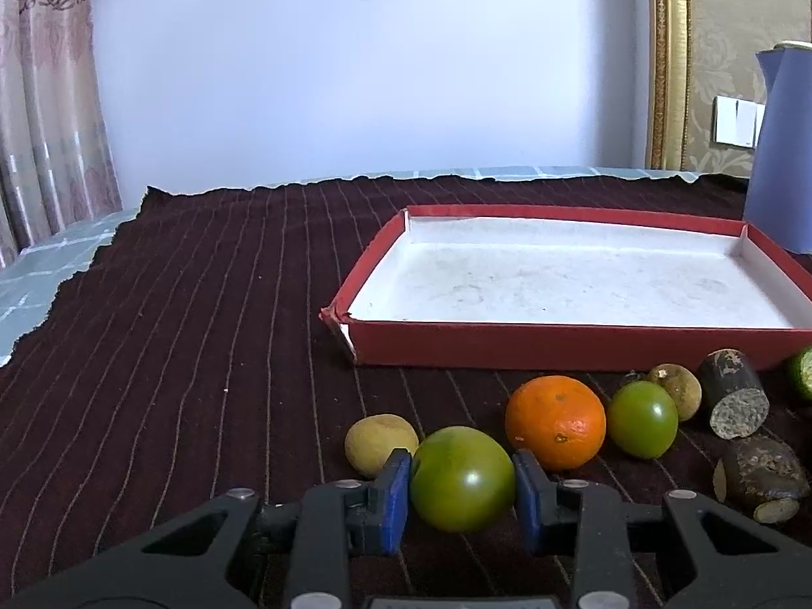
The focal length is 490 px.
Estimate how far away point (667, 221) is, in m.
0.396
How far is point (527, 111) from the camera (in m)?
0.877
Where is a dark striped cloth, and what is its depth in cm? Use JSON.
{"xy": [179, 372], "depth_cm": 26.9}
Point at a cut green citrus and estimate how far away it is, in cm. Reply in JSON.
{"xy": [810, 370], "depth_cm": 21.7}
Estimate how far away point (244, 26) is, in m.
0.781
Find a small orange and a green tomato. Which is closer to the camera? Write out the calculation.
Small orange: pixel (555, 417), depth ≈ 19.6 cm
Green tomato: pixel (464, 485), depth ≈ 13.1 cm
Comparison: 13.1 < 19.6
Closer: green tomato
